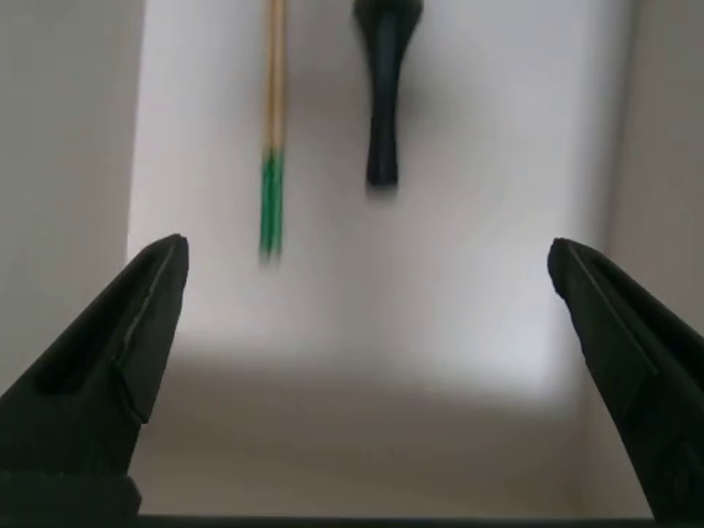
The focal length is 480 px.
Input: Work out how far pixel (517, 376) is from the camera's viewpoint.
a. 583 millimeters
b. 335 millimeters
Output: b
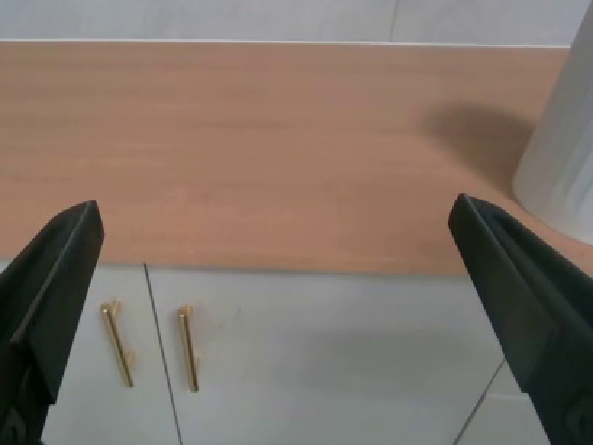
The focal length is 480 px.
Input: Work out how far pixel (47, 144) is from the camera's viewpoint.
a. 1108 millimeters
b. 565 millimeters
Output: b
